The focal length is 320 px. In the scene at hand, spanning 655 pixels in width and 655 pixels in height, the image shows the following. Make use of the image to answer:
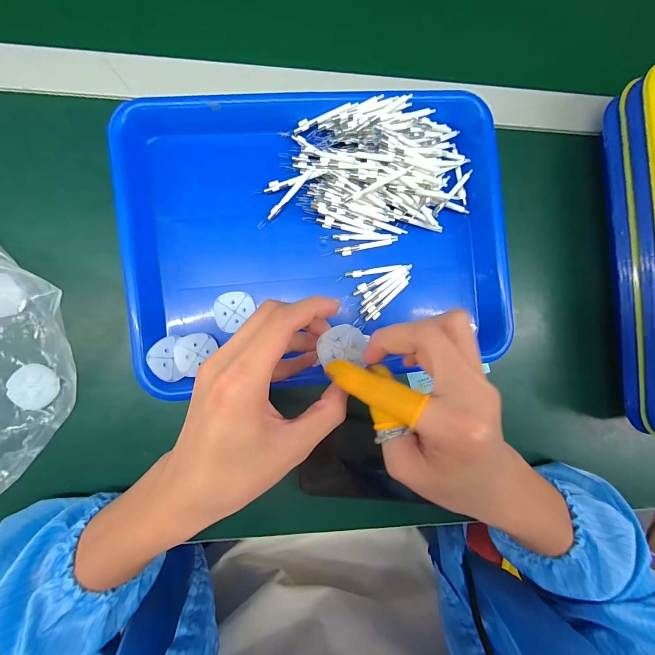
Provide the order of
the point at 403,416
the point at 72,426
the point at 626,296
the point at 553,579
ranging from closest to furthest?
the point at 403,416
the point at 553,579
the point at 72,426
the point at 626,296

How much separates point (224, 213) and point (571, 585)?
0.392 metres

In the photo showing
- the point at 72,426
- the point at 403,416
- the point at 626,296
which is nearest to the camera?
the point at 403,416

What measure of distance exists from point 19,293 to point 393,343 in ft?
0.990

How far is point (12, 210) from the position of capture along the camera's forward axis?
257mm

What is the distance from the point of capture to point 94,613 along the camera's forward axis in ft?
0.689

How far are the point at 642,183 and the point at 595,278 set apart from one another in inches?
3.67

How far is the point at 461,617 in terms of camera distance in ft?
0.822

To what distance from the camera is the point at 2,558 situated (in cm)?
21.3

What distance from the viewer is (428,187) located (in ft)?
0.947

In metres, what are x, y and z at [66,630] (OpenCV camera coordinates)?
(-0.166, 0.194, 0.201)

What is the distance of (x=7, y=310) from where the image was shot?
0.849 feet

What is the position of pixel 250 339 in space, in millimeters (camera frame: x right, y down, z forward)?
(-43, 7, 175)

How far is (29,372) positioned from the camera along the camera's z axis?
10.18 inches

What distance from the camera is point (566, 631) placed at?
0.231 meters

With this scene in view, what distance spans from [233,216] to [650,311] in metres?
0.380

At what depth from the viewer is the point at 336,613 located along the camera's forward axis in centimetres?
27.3

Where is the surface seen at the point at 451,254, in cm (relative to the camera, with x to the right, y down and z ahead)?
(12.2, -7.2, 31.2)

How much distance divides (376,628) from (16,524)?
0.291 metres

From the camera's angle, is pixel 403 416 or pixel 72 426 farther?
pixel 72 426

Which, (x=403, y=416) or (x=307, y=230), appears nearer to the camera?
(x=403, y=416)

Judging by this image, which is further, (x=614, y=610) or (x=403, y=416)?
(x=614, y=610)

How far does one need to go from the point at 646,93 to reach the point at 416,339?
32.0cm
